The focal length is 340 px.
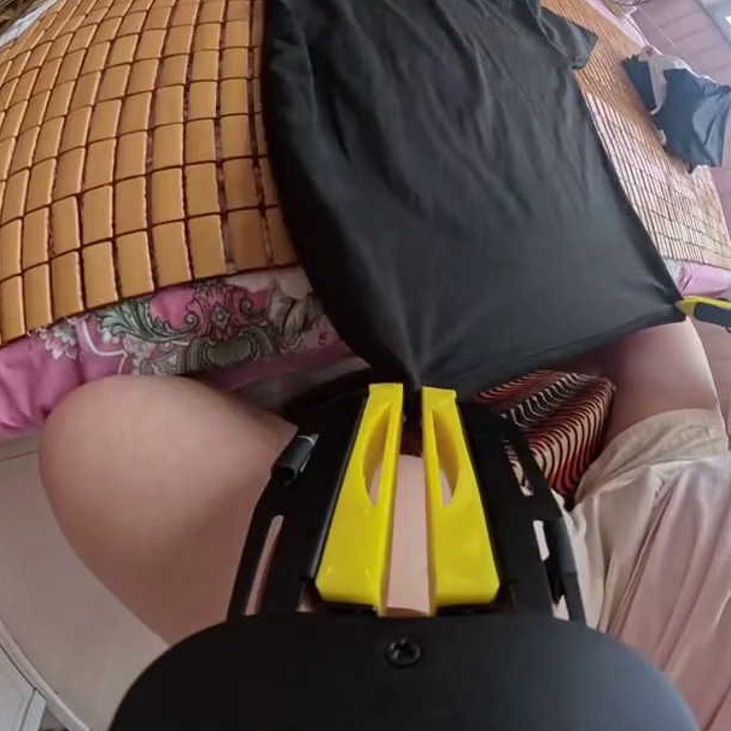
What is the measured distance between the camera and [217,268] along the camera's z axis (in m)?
0.20

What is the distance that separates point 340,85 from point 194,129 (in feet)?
0.38

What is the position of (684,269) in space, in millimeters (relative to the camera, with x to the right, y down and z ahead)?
(606, -201, 455)

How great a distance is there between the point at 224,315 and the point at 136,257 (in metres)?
0.07

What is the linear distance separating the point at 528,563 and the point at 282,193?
0.24 meters

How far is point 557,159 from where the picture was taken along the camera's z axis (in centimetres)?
30.1

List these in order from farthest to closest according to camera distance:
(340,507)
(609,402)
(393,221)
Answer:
1. (609,402)
2. (393,221)
3. (340,507)

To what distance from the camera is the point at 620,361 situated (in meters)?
0.35

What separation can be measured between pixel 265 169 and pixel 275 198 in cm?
2.4

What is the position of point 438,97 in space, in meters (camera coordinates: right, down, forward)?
(0.057, -0.247, 0.252)

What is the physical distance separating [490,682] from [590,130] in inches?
22.30

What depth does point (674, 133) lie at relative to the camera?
1.530ft

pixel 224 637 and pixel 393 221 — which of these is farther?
pixel 393 221

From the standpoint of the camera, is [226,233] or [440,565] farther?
[226,233]

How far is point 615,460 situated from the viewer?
25.9 cm

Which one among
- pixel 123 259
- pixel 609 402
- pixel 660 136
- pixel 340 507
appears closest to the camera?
pixel 340 507

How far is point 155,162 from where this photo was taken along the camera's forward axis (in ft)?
0.60

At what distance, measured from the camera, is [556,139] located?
30.7 centimetres

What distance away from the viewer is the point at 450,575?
0.194ft

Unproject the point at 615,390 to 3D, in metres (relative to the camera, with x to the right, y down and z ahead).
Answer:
(0.298, 0.027, 0.335)

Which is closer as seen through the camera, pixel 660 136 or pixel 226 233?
pixel 226 233

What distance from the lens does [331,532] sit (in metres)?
0.07
